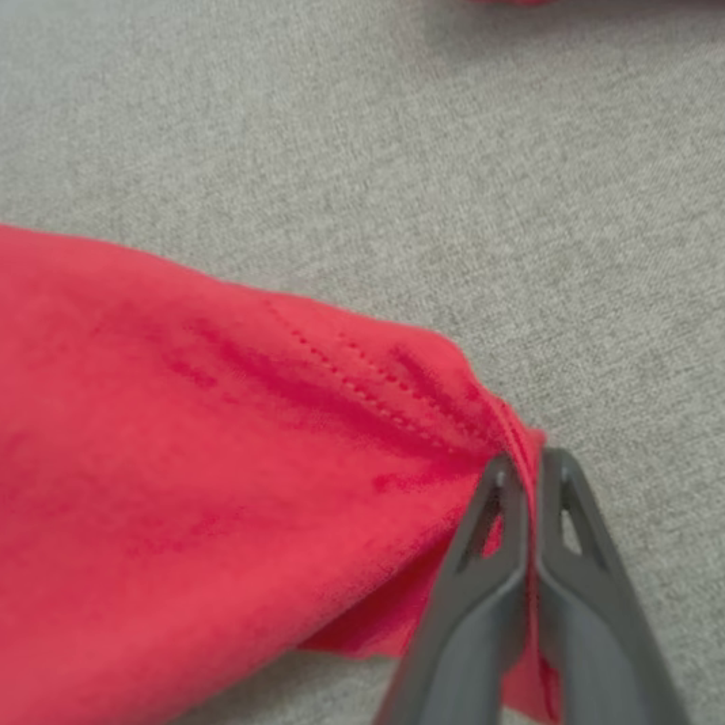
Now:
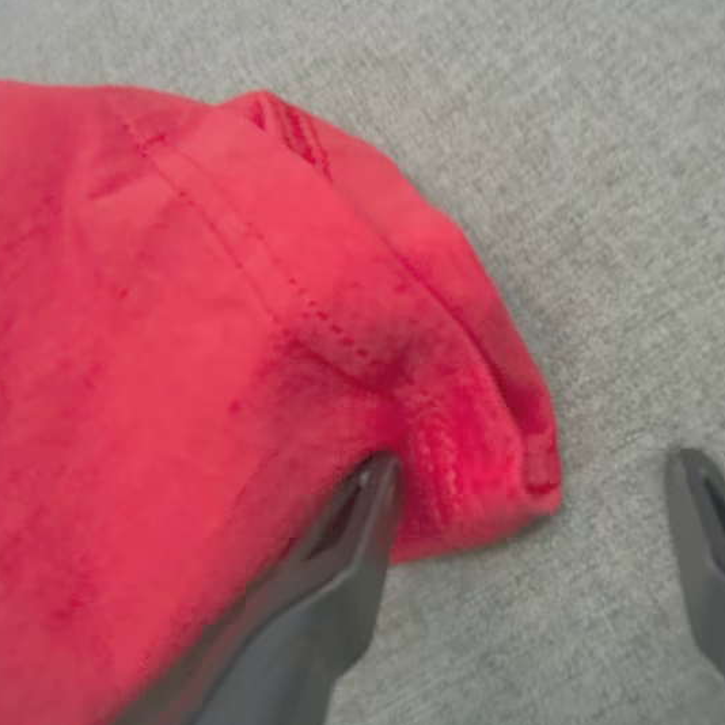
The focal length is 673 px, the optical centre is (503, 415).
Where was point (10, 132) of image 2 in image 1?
out of view
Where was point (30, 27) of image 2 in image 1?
[30, 192]
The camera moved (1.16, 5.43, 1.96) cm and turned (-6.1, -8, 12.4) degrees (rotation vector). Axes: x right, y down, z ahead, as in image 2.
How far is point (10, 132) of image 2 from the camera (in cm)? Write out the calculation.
Match in image 1: out of view, so can't triangulate
Depth by eye ≈ 11.6 cm
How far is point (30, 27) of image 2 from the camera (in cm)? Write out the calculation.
Match in image 1: (30, 192)
Lens distortion: too large to triangulate
Depth by eye ≈ 19.3 cm
